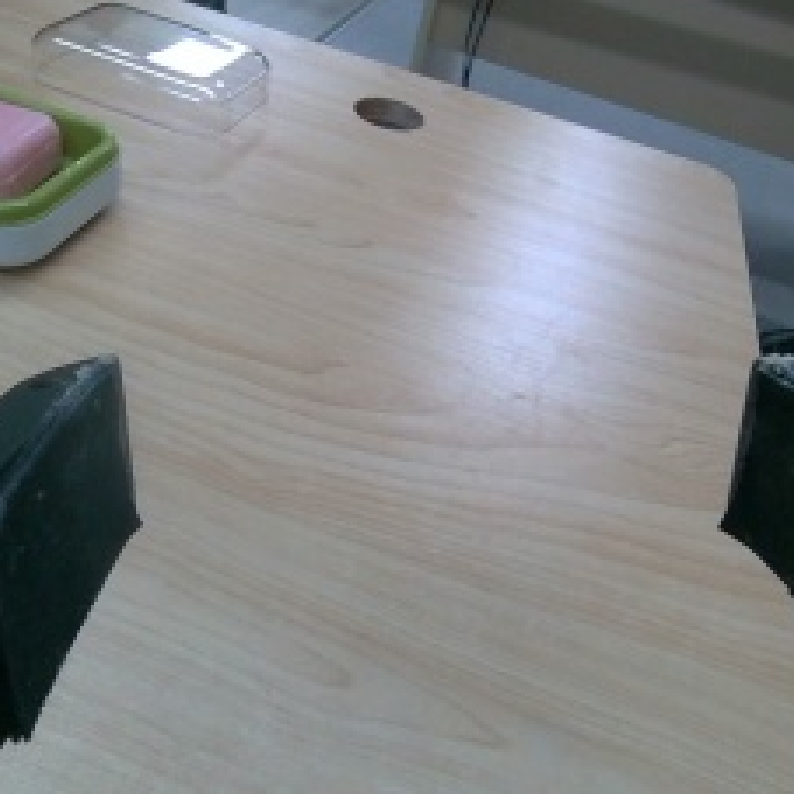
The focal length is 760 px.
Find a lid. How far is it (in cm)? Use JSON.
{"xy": [131, 61], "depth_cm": 44.9}
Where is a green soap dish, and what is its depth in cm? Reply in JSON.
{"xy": [1, 232], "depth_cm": 31.0}
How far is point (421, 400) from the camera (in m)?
0.320
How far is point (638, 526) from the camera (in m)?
0.292
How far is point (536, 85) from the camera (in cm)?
166.5
